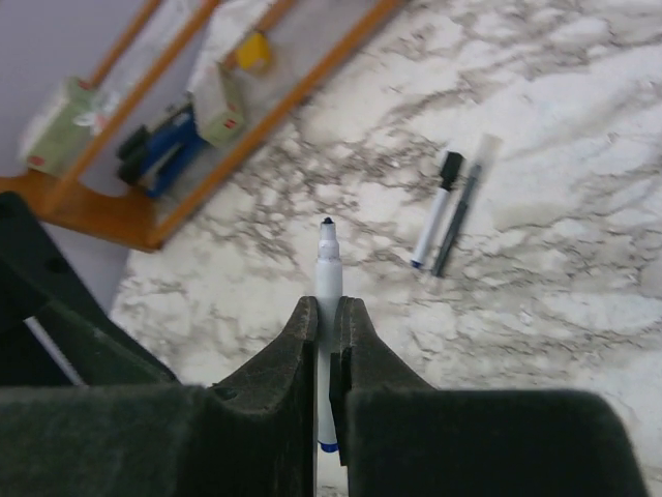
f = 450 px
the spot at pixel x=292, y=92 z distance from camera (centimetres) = 54
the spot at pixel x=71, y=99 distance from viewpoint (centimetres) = 52
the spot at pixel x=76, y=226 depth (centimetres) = 57
